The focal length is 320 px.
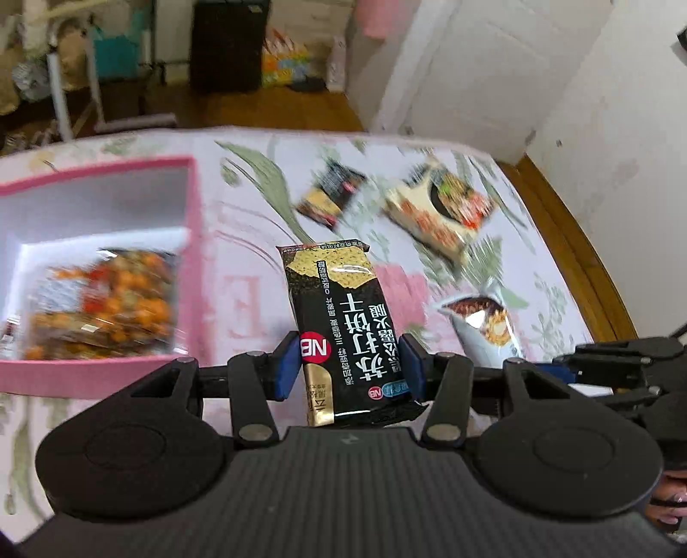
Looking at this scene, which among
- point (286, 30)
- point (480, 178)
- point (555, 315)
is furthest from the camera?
point (286, 30)

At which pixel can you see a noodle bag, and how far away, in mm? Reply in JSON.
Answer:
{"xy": [446, 210], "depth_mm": 426}

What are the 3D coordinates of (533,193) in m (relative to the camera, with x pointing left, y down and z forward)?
(-1.091, -0.414, 1.617)

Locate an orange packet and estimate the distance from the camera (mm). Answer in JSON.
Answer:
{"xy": [107, 304], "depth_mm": 202}

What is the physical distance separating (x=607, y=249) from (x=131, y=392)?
1.783 m

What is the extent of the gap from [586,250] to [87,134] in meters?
2.373

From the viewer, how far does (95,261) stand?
0.961 ft

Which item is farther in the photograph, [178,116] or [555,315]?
[178,116]

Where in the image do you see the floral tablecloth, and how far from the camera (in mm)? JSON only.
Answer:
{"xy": [244, 240], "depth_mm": 368}

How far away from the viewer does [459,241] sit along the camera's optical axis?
40.5 centimetres

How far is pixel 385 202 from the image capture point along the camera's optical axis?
1.441 feet

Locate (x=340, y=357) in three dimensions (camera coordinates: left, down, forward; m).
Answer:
(0.003, 0.043, 0.145)

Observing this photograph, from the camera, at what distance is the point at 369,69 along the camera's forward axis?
135.5cm

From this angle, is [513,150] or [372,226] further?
[513,150]

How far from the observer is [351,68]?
152.4 cm

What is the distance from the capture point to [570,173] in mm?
1381

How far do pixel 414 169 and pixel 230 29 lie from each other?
1227 millimetres

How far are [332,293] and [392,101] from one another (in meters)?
1.353

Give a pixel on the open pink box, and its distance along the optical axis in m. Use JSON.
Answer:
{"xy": [193, 201], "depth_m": 0.249}

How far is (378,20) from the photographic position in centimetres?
109.8

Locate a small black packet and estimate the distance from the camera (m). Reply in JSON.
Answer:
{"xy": [332, 193], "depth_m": 0.428}

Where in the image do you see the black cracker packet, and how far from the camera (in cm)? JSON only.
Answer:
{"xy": [343, 330], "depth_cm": 15.5}

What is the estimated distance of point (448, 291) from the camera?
1.308ft
